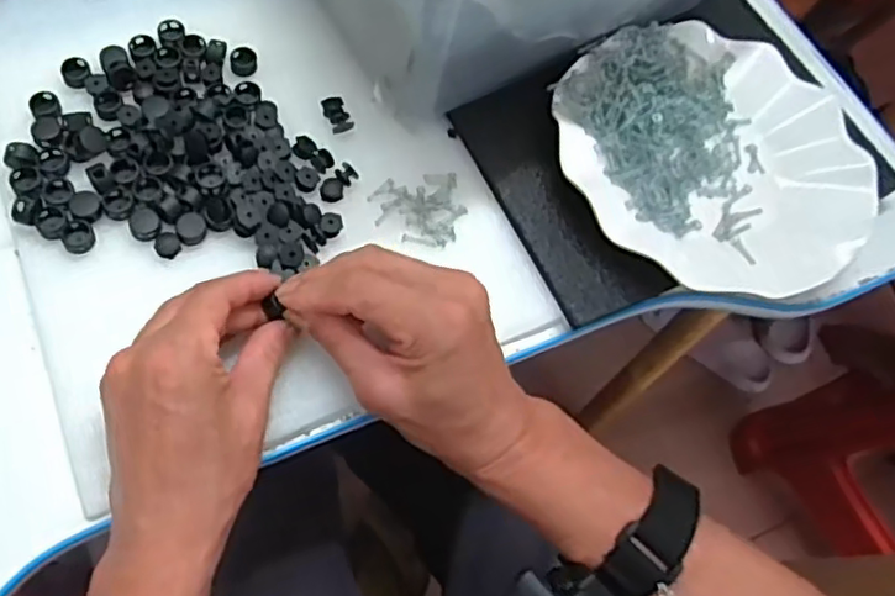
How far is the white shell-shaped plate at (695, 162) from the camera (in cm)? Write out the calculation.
Endpoints: (558, 159), (875, 162)
Real span ≈ 18.8 cm
Apparent span = √((875 − 558)² + (162 − 159)²) = 317 px
Focal length ≈ 750 px
Depth = focal length × real span ÷ apparent span = 750 × 18.8 ÷ 317 = 44.5 cm
